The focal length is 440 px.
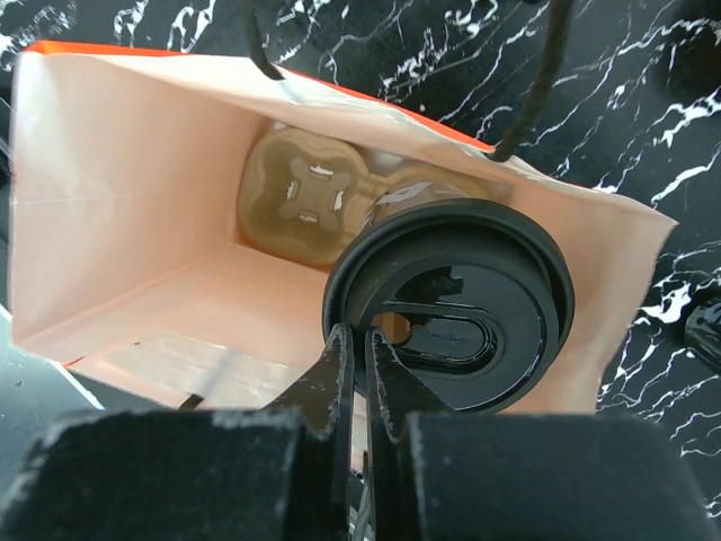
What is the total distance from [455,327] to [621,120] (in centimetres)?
32.1

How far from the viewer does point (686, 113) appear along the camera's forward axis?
36.1 centimetres

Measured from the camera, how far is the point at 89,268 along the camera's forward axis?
196 mm

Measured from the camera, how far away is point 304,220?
0.405 meters

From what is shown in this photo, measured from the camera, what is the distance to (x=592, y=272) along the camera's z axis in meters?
0.153

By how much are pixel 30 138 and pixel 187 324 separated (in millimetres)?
109

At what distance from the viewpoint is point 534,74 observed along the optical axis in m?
0.367

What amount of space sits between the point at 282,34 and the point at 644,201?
0.346m

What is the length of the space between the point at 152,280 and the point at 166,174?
0.064 metres

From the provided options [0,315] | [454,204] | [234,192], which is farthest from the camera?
[0,315]

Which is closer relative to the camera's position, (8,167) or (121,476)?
(121,476)

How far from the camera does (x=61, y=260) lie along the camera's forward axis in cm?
17.6

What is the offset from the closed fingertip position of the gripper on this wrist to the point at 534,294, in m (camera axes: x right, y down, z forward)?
(0.055, -0.013, -0.011)

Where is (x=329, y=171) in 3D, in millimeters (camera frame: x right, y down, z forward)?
(-31, -91, 389)

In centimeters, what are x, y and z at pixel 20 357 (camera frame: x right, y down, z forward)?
(-37.7, 9.0, 47.8)

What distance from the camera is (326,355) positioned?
112mm

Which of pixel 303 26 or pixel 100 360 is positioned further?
pixel 303 26

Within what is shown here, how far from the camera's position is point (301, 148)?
0.363 m

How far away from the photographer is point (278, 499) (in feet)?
0.105

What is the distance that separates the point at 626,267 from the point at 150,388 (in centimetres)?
17.6

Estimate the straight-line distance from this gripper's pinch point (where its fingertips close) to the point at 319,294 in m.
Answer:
0.180

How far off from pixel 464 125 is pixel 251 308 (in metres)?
0.243

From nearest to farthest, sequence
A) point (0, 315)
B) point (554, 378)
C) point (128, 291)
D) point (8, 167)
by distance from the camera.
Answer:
point (554, 378)
point (128, 291)
point (8, 167)
point (0, 315)

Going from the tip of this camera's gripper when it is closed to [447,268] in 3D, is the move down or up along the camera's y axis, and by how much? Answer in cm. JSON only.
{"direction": "up", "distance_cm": 2.1}

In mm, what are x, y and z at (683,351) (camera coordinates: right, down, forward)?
(296, 70, 405)

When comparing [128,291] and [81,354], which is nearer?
[81,354]

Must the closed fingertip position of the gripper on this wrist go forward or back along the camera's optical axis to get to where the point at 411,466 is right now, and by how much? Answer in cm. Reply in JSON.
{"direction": "back", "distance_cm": 11.6}
